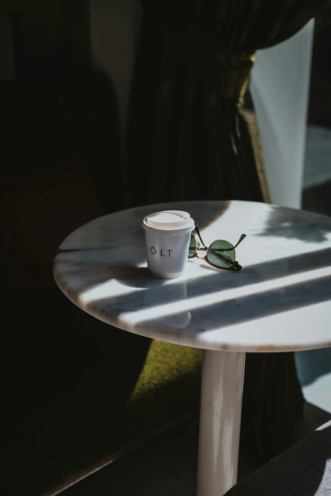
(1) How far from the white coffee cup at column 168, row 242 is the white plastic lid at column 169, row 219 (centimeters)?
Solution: About 5 centimeters
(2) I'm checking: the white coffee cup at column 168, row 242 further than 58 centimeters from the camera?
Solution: Yes
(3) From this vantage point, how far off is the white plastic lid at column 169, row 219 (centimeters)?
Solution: About 129 centimeters
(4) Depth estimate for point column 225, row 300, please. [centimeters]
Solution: About 124 centimeters
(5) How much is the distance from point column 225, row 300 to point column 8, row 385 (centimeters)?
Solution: About 57 centimeters
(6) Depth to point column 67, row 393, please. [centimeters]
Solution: About 160 centimeters
